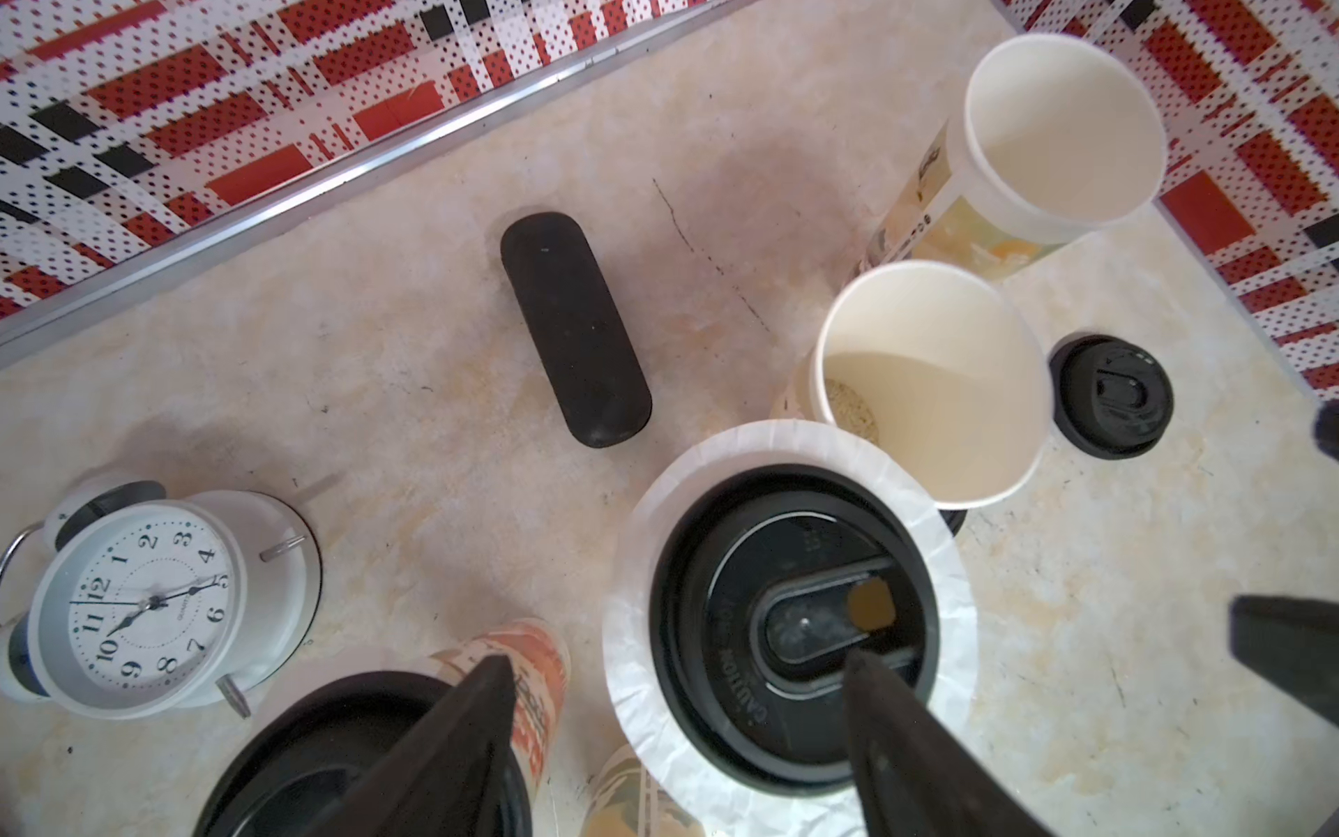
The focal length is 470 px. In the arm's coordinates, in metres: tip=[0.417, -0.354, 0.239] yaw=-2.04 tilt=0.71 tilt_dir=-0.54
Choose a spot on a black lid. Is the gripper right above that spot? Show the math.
Black lid: pixel (1113, 388)
Going straight down, the gripper lands at: (668, 636)
Gap right in the image ≈ 0.332 m
Gap up in the image ≈ 0.125 m
Image right, in the arm's axes = (cos(yaw), sin(yaw)) = (cos(-2.04), sin(-2.04)) = (-0.452, -0.892)
Image up, in the arm's axes = (-sin(yaw), cos(yaw)) = (0.892, -0.452)
Move = gap right × image right + gap up × image up = 0.332 × (-0.452, -0.892) + 0.125 × (0.892, -0.452) = (-0.039, -0.353) m
Goal = tip + move = (0.417, -0.354) + (-0.039, -0.353) = (0.378, -0.707) m
Length of the move = √((-0.039)² + (-0.353)²) = 0.355 m
Lined up (within 0.02 m)? 0.355 ≥ 0.02, so no
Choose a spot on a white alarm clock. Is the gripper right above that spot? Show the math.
White alarm clock: pixel (178, 591)
Going straight down, the gripper lands at: (668, 636)
Gap right in the image ≈ -0.262 m
Gap up in the image ≈ 0.001 m
Image right, in the arm's axes = (cos(yaw), sin(yaw)) = (cos(-2.04), sin(-2.04)) = (-0.452, -0.892)
Image up, in the arm's axes = (-sin(yaw), cos(yaw)) = (0.892, -0.452)
Move = gap right × image right + gap up × image up = -0.262 × (-0.452, -0.892) + 0.001 × (0.892, -0.452) = (0.119, 0.233) m
Goal = tip + move = (0.417, -0.354) + (0.119, 0.233) = (0.536, -0.121) m
Length of the move = √(0.119² + 0.233²) = 0.262 m
Lined up (within 0.02 m)? 0.262 ≥ 0.02, so no
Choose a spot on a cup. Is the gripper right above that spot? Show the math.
Cup: pixel (1067, 141)
Going straight down, the gripper lands at: (668, 636)
Gap right in the image ≈ 0.191 m
Gap up in the image ≈ 0.198 m
Image right, in the arm's axes = (cos(yaw), sin(yaw)) = (cos(-2.04), sin(-2.04)) = (-0.452, -0.892)
Image up, in the arm's axes = (-sin(yaw), cos(yaw)) = (0.892, -0.452)
Move = gap right × image right + gap up × image up = 0.191 × (-0.452, -0.892) + 0.198 × (0.892, -0.452) = (0.090, -0.260) m
Goal = tip + move = (0.417, -0.354) + (0.090, -0.260) = (0.507, -0.614) m
Length of the move = √(0.090² + (-0.260)²) = 0.275 m
Lined up (within 0.02 m)? 0.275 ≥ 0.02, so no
